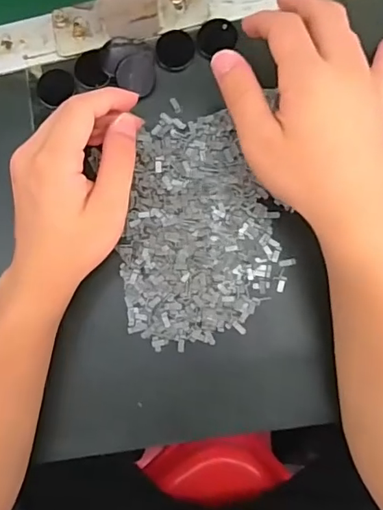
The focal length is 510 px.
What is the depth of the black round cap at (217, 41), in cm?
38.7
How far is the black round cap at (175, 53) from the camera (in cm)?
39.2
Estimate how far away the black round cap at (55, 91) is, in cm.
39.2
